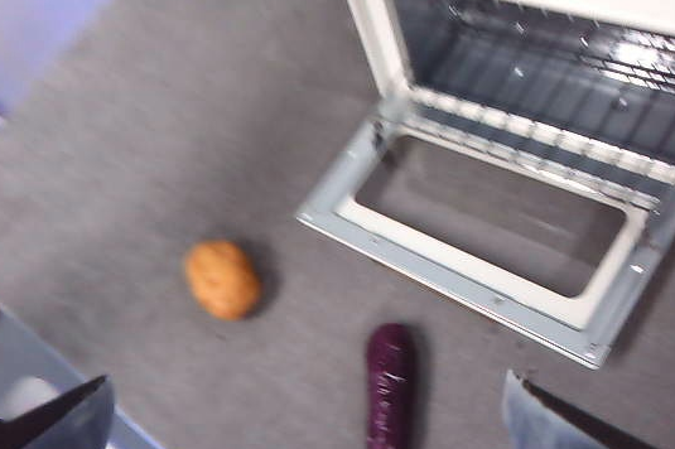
The axial distance from the jaws to the potato @ <221, 275> is 0.40 m.
The left/right gap between the gripper fingers and the potato @ <221, 275> measures 0.09 m left.
The eggplant @ <391, 351> lies at roughly 0.48 m from the camera.
To grasp the eggplant @ <391, 351>, the jaws have to slide right.
